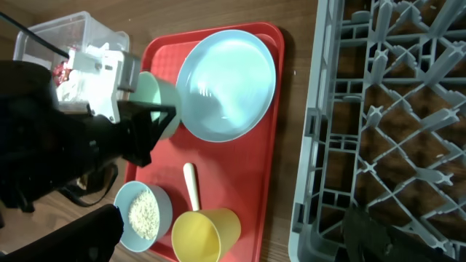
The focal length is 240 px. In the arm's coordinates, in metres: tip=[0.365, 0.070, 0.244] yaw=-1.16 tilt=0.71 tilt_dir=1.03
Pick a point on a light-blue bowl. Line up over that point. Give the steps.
Light-blue bowl: pixel (135, 243)
Going straight down, the gripper lands at: (300, 185)
Error right in the image ≈ -0.309 m
Error up in the image ≈ -0.126 m
Image right, in the arm's axes = (cos(yaw), sin(yaw)) = (cos(-1.16), sin(-1.16)) = (0.399, -0.917)
Image up, in the arm's axes = (-sin(yaw), cos(yaw)) = (0.917, 0.399)
Move = error right · image right + error up · image up = -0.309 · (0.399, -0.917) + (-0.126) · (0.917, 0.399) = (-0.239, 0.233) m
Target = tip + move = (0.365, 0.070) + (-0.239, 0.233) = (0.126, 0.303) m
Distance to move = √((-0.239)² + 0.233²) = 0.334 m
Already lined up (within 0.02 m)? 0.334 ≥ 0.02, so no
